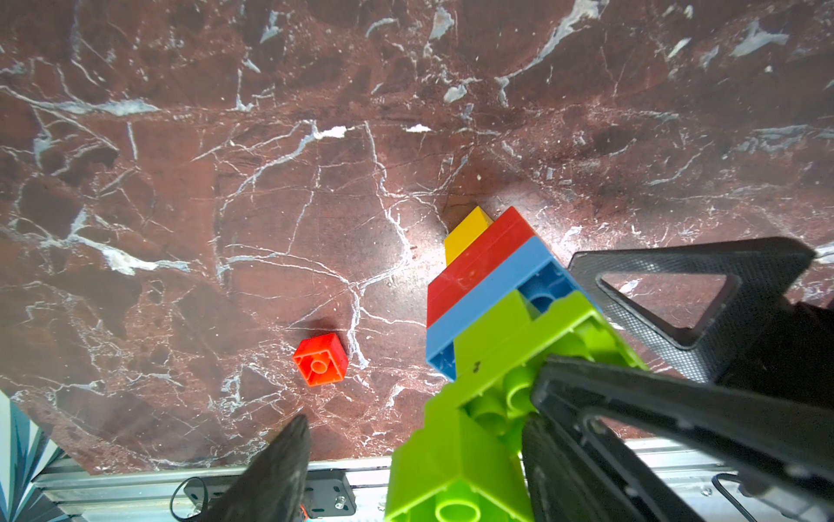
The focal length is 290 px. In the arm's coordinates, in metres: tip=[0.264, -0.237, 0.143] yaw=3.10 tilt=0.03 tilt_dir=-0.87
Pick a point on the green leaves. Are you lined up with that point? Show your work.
Green leaves: at (456, 452)
Going straight down, the gripper lands at: (417, 426)
Error right in the picture ≈ 0.011 m
Error up in the picture ≈ 0.006 m (measured in the arm's xy plane; from this camera angle, the point appears below the landing spot)
Picture right, in the arm's axes = (cos(yaw), sin(yaw)) = (cos(3.10), sin(3.10)) = (-0.999, 0.042)
Picture up, in the arm's axes = (-sin(yaw), cos(yaw)) = (-0.042, -0.999)
Move = error right × picture right + error up × picture up = 0.011 × (-0.999, 0.042) + 0.006 × (-0.042, -0.999) = (-0.011, -0.006) m
Goal = tip + move = (0.264, -0.237) + (-0.011, -0.006) = (0.253, -0.243) m
Distance to move = √((-0.011)² + (-0.006)²) = 0.013 m
Lined up (within 0.02 m)? 0.013 < 0.02, so yes
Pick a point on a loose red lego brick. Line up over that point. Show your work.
Loose red lego brick: at (320, 360)
Going straight down, the gripper lands at: (417, 426)
Error right in the picture ≈ -0.080 m
Error up in the picture ≈ -0.080 m (measured in the arm's xy plane; from this camera angle, the point appears above the landing spot)
Picture right, in the arm's axes = (cos(yaw), sin(yaw)) = (cos(3.10), sin(3.10)) = (-0.999, 0.042)
Picture up, in the arm's axes = (-sin(yaw), cos(yaw)) = (-0.042, -0.999)
Move = error right × picture right + error up × picture up = -0.080 × (-0.999, 0.042) + (-0.080) × (-0.042, -0.999) = (0.083, 0.077) m
Goal = tip + move = (0.264, -0.237) + (0.083, 0.077) = (0.347, -0.160) m
Distance to move = √(0.083² + 0.077²) = 0.113 m
Lined up to begin with (within 0.02 m)? 0.113 ≥ 0.02, so no
